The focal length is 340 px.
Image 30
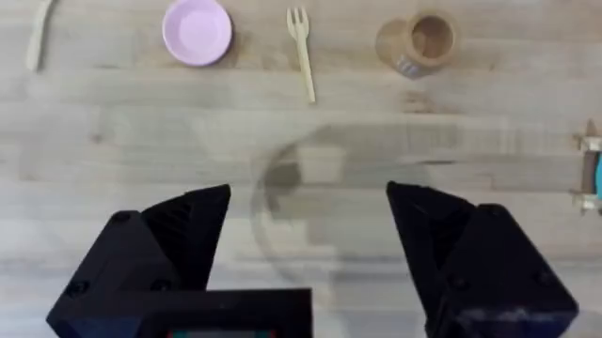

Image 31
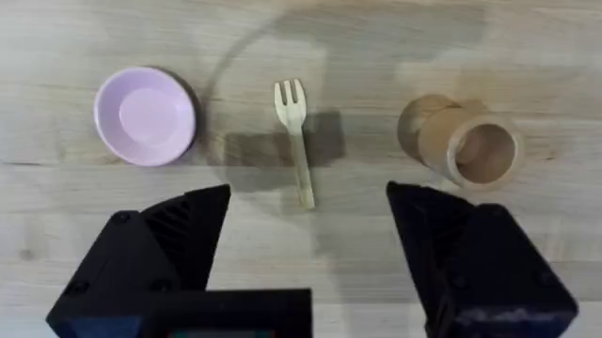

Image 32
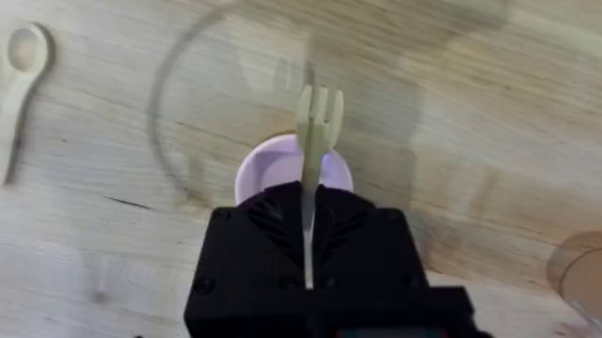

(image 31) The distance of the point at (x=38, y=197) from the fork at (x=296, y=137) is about 229 mm.
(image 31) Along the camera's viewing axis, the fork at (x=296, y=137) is 293 mm out.
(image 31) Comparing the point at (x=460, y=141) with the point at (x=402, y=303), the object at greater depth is the point at (x=402, y=303).
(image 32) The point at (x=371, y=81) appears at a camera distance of 223 mm.
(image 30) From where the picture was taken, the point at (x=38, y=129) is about 406 mm away.
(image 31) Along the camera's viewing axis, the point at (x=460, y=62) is 286 mm out.
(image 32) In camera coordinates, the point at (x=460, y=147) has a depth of 239 mm.
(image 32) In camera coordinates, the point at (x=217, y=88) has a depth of 220 mm.
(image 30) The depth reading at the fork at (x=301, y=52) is 407 mm.
